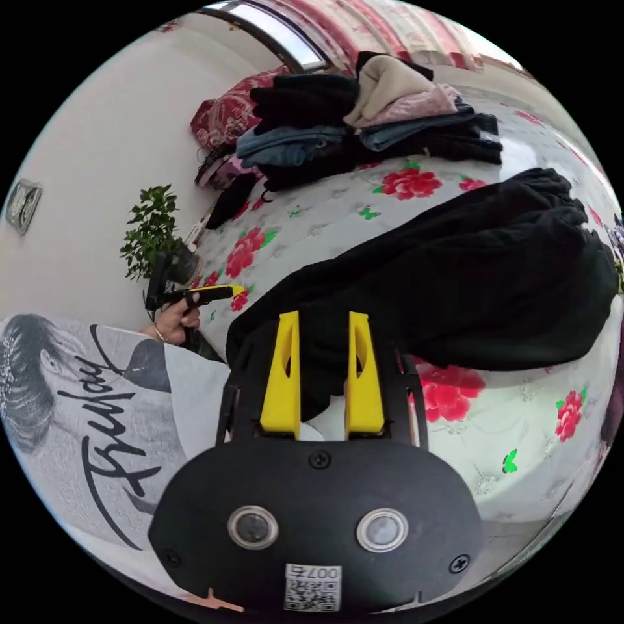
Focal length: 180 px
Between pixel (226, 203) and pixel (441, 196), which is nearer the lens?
Closer: pixel (441, 196)
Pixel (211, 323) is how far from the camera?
It's 63.5 cm away.
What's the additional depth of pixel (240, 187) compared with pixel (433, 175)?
It's 54.3 cm deeper.
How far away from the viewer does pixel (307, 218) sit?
54.3 cm from the camera.
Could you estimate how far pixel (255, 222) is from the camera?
Roughly 72.6 cm.
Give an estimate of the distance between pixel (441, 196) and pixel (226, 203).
~108.5 cm
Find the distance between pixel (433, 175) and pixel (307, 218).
Roughly 41.9 cm.
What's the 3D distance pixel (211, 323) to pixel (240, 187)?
Approximately 86.6 cm.
